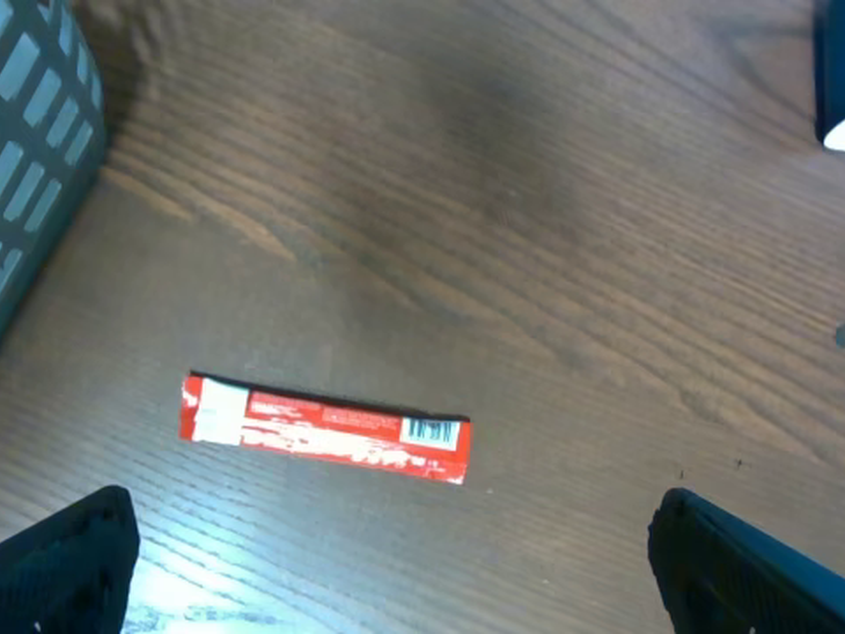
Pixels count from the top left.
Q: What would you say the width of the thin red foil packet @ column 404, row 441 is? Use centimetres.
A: 3.3 cm.
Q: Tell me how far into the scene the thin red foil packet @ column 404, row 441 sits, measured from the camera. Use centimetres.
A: 31.9 cm.
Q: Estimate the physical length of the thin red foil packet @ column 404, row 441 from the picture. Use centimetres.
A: 16.0 cm.
